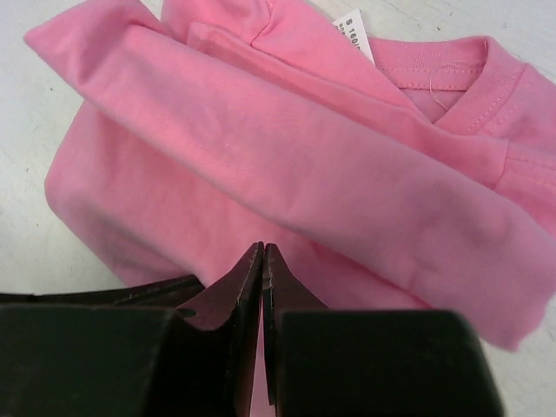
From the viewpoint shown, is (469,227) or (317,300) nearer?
(317,300)

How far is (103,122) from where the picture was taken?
19.5 centimetres

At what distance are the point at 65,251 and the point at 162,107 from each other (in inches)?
6.98

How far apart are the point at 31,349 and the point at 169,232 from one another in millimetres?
165

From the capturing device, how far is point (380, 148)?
0.133 m

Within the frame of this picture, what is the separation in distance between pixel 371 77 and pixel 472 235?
92 mm

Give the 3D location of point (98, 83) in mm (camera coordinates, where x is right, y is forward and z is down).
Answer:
(-82, 154, -59)

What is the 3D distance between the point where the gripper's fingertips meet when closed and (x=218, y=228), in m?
0.047

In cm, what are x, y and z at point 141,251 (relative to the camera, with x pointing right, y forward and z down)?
(-8.2, 20.4, 2.3)

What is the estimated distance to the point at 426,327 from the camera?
3.2cm

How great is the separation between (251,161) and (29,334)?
120 millimetres

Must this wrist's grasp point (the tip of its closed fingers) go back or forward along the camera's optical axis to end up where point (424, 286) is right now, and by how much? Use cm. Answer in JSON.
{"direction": "back", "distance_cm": 2.4}

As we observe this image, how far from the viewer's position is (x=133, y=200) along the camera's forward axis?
19.4 centimetres

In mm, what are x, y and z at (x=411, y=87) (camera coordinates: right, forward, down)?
(67, 170, -64)

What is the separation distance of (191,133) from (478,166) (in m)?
0.124

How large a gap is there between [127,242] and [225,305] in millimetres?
148

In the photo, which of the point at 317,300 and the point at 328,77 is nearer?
the point at 317,300

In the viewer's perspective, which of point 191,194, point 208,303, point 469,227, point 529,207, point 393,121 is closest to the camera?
point 208,303

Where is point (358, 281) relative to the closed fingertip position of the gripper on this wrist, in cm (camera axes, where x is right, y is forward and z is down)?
(4.2, 0.4, 1.4)

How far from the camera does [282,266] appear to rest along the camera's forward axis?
0.367 feet

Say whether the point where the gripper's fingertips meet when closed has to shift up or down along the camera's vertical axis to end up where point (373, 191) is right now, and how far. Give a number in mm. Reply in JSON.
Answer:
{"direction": "up", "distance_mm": 25}

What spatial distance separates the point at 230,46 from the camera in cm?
18.3

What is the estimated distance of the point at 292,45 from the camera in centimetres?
17.8

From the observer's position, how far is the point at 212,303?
0.081 metres

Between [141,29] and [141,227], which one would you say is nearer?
[141,29]

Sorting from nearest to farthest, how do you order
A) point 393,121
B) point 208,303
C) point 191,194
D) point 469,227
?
point 208,303 → point 469,227 → point 393,121 → point 191,194

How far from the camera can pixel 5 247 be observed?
29.3cm
